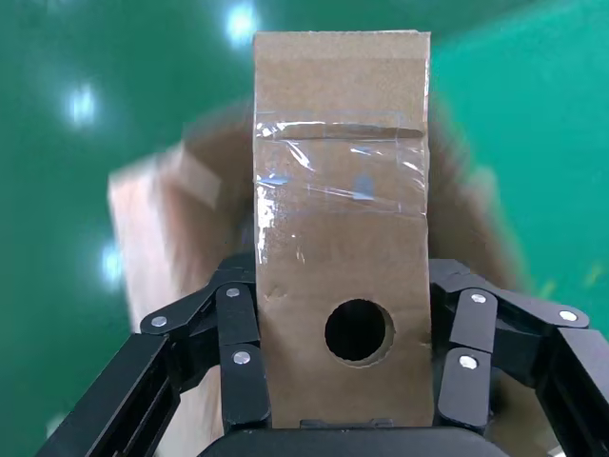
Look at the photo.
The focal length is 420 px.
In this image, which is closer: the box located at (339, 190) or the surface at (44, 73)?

box located at (339, 190)

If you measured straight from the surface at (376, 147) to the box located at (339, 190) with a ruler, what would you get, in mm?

17

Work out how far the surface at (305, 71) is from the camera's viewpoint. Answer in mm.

127

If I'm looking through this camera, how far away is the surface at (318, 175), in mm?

125

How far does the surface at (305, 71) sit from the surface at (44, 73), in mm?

434

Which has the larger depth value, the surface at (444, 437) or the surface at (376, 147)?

surface at (376, 147)

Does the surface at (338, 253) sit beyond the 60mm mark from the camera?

Yes

